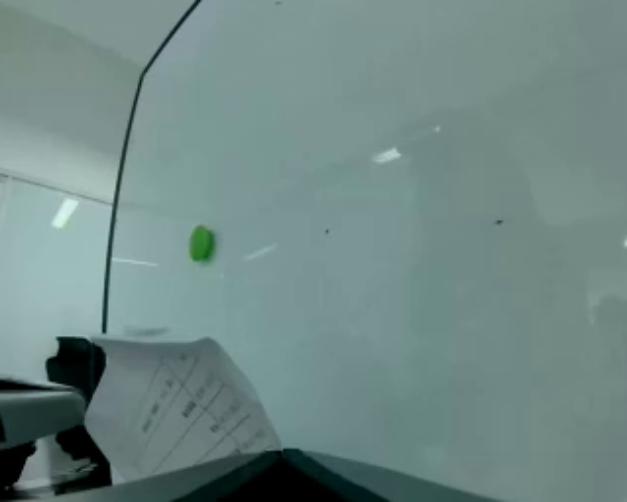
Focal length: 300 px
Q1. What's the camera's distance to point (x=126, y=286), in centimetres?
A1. 36.1 centimetres.

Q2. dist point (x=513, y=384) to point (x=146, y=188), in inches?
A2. 17.1 inches.

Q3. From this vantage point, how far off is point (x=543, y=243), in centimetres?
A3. 9.8 centimetres.

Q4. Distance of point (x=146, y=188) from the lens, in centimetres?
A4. 37.4 centimetres.

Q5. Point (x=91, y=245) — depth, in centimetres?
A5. 199.5 centimetres.

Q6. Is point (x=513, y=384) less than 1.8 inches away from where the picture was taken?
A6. No.

